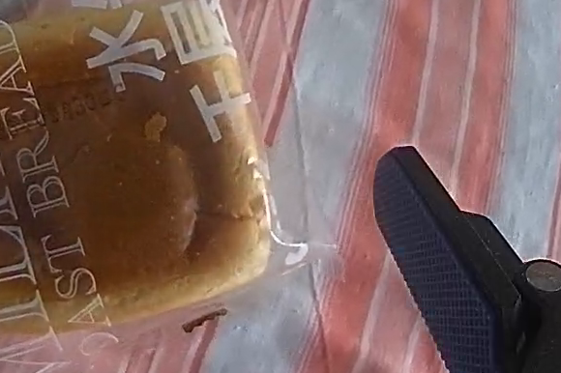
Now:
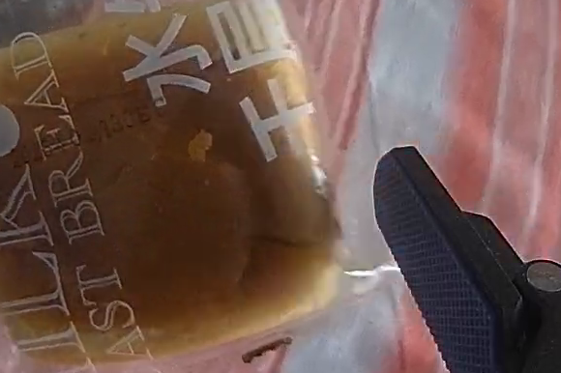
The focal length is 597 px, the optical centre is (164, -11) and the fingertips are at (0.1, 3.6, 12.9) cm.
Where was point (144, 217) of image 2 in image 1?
[101, 192]
